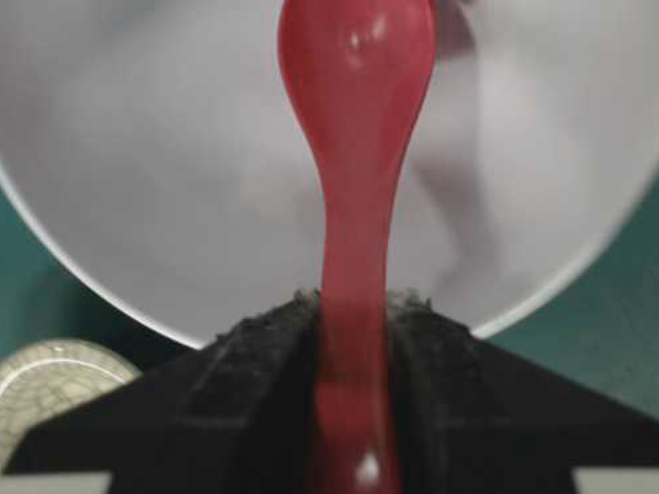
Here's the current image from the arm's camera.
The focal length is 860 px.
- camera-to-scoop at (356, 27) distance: 0.171 m
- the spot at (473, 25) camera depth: 0.222 m
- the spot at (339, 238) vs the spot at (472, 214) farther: the spot at (472, 214)
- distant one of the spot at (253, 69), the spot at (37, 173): the spot at (253, 69)
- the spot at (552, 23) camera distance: 0.205 m
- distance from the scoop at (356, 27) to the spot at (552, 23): 0.059 m
